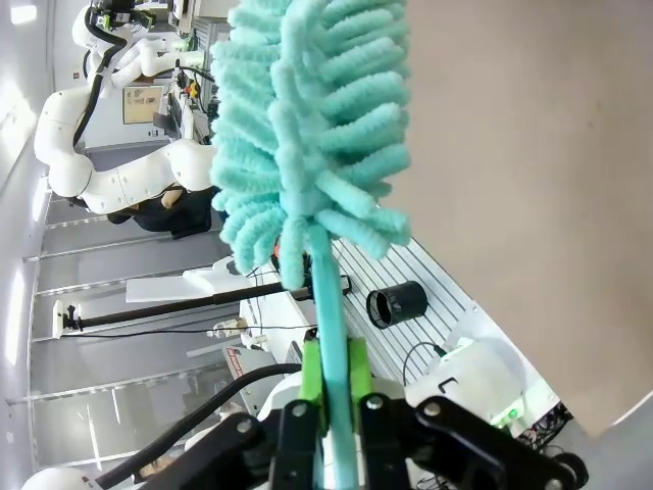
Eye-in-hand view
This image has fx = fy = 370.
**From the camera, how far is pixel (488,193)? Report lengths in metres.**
It's 0.416m away.

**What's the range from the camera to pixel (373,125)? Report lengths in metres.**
Pixel (373,125) sits about 0.111m away.

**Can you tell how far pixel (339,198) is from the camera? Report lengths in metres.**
Roughly 0.113m from the viewpoint.

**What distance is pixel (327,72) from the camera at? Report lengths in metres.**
Roughly 0.112m.

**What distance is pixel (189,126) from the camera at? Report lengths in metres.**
Maybe 2.201m.

